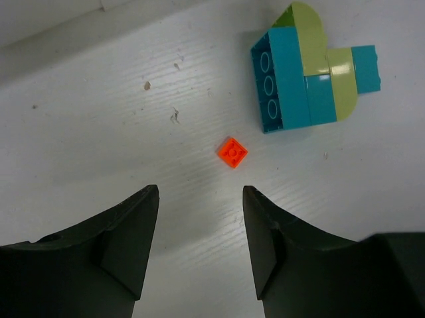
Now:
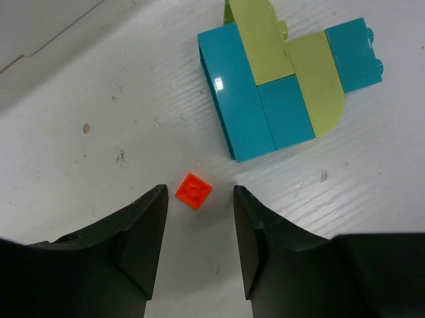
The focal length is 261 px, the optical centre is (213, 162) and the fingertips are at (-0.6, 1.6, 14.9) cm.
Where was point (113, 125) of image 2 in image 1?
[172, 88]
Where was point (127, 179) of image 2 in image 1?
[178, 135]
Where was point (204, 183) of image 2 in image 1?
[242, 147]
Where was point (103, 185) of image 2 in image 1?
[155, 138]
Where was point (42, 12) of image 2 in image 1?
out of view
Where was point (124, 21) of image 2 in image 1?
[194, 3]
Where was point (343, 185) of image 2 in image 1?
[336, 165]
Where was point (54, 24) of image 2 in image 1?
out of view
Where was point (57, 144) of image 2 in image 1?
[118, 94]
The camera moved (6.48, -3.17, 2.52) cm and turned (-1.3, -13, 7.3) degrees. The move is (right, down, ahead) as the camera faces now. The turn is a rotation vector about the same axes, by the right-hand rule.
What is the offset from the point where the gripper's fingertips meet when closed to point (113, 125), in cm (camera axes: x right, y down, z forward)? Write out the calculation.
Same point in image 1: (172, 88)
Lens distortion: small
Without the rotation = (172, 88) rotated by (1.3, 13, -7.3) degrees = (222, 85)
Disparity in x = 222 - 113 = 109 px
Pixels from centre = 222 - 213 = 9 px
Depth = (focal length * move right - pixels from centre * move ahead) / disparity = (261 * 6.48 - 9 * 2.52) / 109 = (1691.28 - 22.68) / 109 = 1668.6 / 109 = 15.3 cm
Right of the camera = (x - centre x) * depth / focal length = (113 - 213) * 15.3 / 261 = -5.9 cm
Down from the camera = (y - centre y) * depth / focal length = (125 - 162) * 15.3 / 261 = -2.2 cm
From the fingertips = (right, down, depth) - fingertips = (-5.9, -2.2, 15.3) - (-0.6, 1.6, 14.9) = (-5.3, -3.8, 0.4) cm
Would the fingertips close on that exact spot? no
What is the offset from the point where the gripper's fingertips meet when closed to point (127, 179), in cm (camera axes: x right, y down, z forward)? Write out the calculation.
Same point in image 1: (178, 135)
Lens distortion: small
Without the rotation = (178, 135) rotated by (1.3, 13, -7.3) degrees = (234, 130)
Disparity in x = 234 - 127 = 107 px
Pixels from centre = 234 - 213 = 21 px
Depth = (focal length * move right - pixels from centre * move ahead) / disparity = (261 * 6.48 - 21 * 2.52) / 107 = (1691.28 - 52.92) / 107 = 1638.36 / 107 = 15.3 cm
Right of the camera = (x - centre x) * depth / focal length = (127 - 213) * 15.3 / 261 = -5.0 cm
Down from the camera = (y - centre y) * depth / focal length = (179 - 162) * 15.3 / 261 = 1.0 cm
From the fingertips = (right, down, depth) - fingertips = (-5.0, 1.0, 15.3) - (-0.6, 1.6, 14.9) = (-4.4, -0.6, 0.4) cm
Would the fingertips close on that exact spot? maybe
